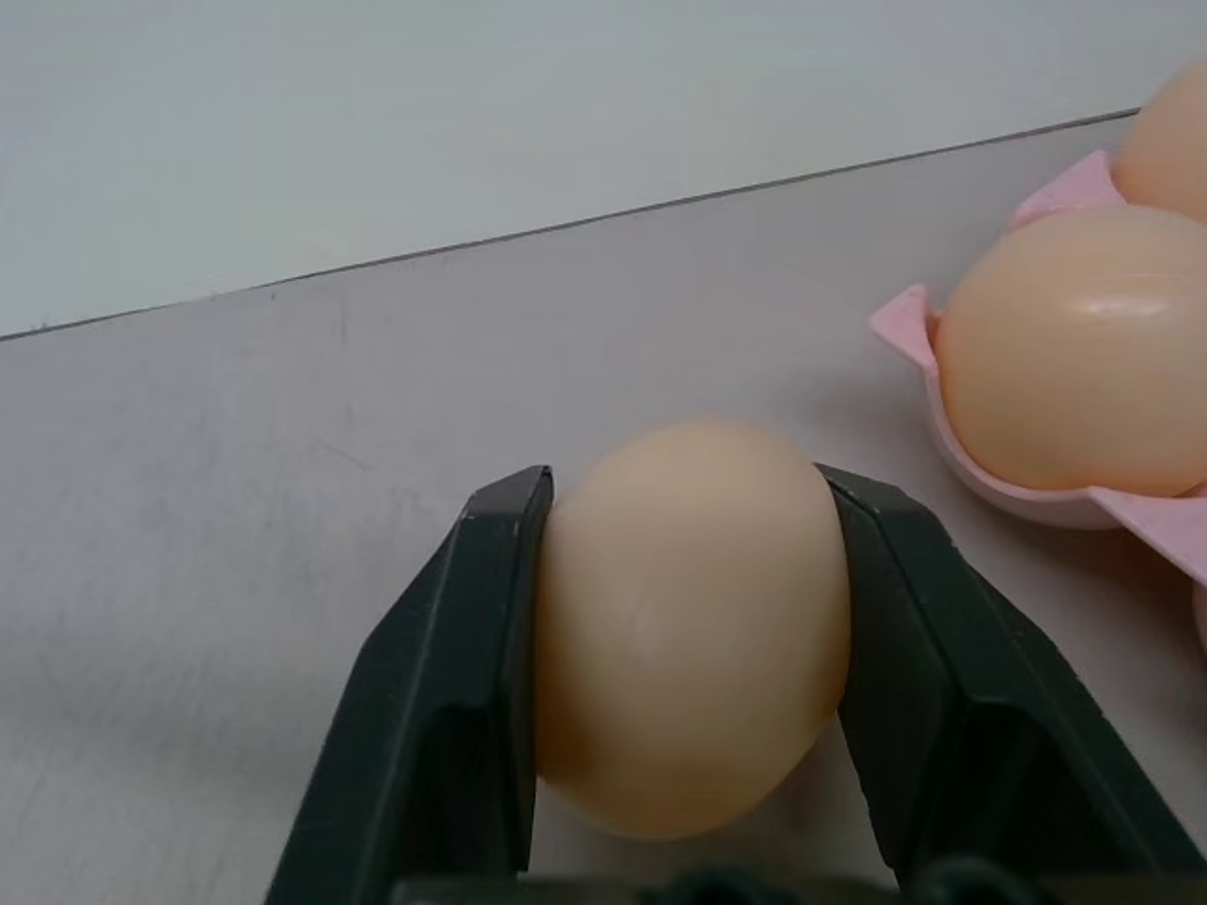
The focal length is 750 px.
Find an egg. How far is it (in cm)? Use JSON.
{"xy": [693, 602], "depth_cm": 7.3}
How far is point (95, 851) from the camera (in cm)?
8.8
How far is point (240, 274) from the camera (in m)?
0.142
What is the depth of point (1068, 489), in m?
0.090
